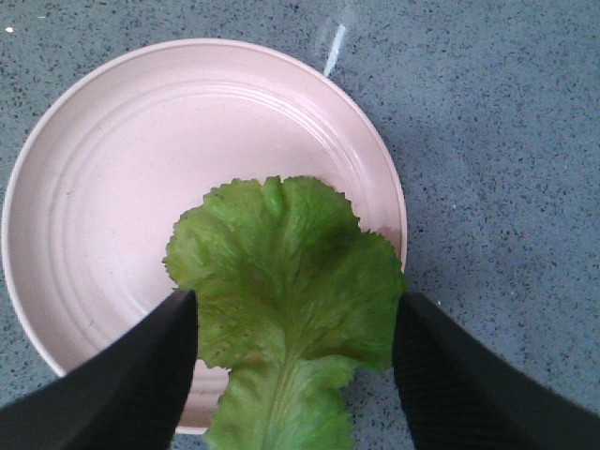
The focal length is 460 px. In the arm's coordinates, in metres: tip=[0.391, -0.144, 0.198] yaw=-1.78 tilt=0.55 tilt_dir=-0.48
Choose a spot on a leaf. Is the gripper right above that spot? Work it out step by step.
Leaf: pixel (298, 290)
Where the gripper would land: (263, 307)
Offset right in the image ≈ 0.016 m
Offset up in the image ≈ 0.008 m
Image right, in the arm's axes = (cos(yaw), sin(yaw)) = (cos(-1.78), sin(-1.78)) = (-0.208, -0.978)
Image up, in the arm's axes = (-sin(yaw), cos(yaw)) = (0.978, -0.208)
Move = offset right × image right + offset up × image up = 0.016 × (-0.208, -0.978) + 0.008 × (0.978, -0.208) = (0.004, -0.017) m
Target = tip + move = (0.391, -0.144) + (0.004, -0.017) = (0.395, -0.161) m
Distance to move = √(0.004² + (-0.017)²) = 0.017 m
Lined up (within 0.02 m)? 0.017 < 0.02, so yes
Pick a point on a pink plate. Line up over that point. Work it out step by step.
Pink plate: pixel (180, 117)
Where the gripper would land: (263, 307)
Offset right in the image ≈ -0.045 m
Offset up in the image ≈ 0.101 m
Image right, in the arm's axes = (cos(yaw), sin(yaw)) = (cos(-1.78), sin(-1.78)) = (-0.208, -0.978)
Image up, in the arm's axes = (-sin(yaw), cos(yaw)) = (0.978, -0.208)
Move = offset right × image right + offset up × image up = -0.045 × (-0.208, -0.978) + 0.101 × (0.978, -0.208) = (0.108, 0.023) m
Target = tip + move = (0.391, -0.144) + (0.108, 0.023) = (0.499, -0.121) m
Distance to move = √(0.108² + 0.023²) = 0.110 m
Lined up before the move (within 0.02 m)? 0.110 ≥ 0.02, so no
